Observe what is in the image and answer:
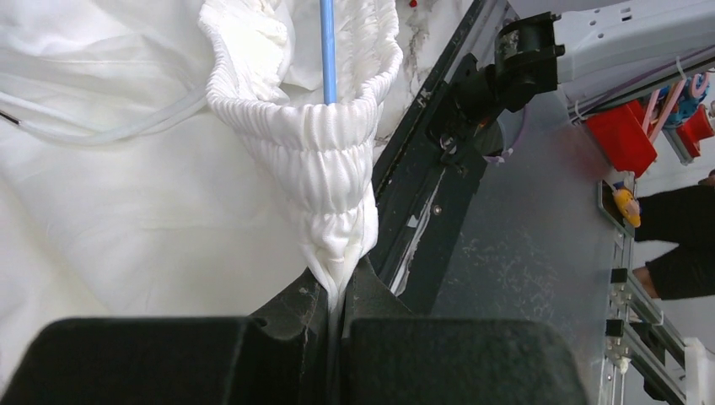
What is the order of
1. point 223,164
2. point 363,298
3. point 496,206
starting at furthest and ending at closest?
point 496,206, point 223,164, point 363,298

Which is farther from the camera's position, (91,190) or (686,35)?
(686,35)

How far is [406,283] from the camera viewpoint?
40.4 centimetres

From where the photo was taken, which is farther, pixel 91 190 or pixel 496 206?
pixel 496 206

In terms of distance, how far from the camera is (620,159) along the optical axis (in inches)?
31.13

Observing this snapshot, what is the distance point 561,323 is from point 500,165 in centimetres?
26.6

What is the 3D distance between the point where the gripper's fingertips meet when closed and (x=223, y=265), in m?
0.17

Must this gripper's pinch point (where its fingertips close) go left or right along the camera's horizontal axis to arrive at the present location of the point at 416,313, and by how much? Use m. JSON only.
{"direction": "right", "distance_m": 0.069}

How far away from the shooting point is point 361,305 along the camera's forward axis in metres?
0.08

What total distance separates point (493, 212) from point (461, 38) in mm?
286

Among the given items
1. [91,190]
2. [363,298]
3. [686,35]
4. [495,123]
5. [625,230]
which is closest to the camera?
[363,298]

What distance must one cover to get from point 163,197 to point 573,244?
65.0 centimetres

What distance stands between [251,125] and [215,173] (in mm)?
220

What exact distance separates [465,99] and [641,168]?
54.5cm

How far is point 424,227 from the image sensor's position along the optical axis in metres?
0.44

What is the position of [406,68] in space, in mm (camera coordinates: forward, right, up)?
(490, 62, 186)

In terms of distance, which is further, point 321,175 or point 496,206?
point 496,206

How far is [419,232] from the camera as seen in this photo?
1.419ft

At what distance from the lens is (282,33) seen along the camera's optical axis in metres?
0.13

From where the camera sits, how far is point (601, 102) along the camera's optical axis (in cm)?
72.1

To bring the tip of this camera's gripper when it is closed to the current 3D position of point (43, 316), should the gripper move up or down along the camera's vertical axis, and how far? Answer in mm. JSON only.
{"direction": "down", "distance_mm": 50}

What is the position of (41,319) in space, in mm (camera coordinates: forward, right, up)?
(227, -201, -71)

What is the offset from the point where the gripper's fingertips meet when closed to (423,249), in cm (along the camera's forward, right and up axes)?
(28.2, 8.1, -3.1)

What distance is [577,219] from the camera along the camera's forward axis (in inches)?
26.53

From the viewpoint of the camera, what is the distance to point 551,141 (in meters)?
0.68

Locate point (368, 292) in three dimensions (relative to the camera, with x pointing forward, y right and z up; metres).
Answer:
(0.093, 0.002, -0.022)

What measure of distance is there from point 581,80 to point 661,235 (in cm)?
36.5
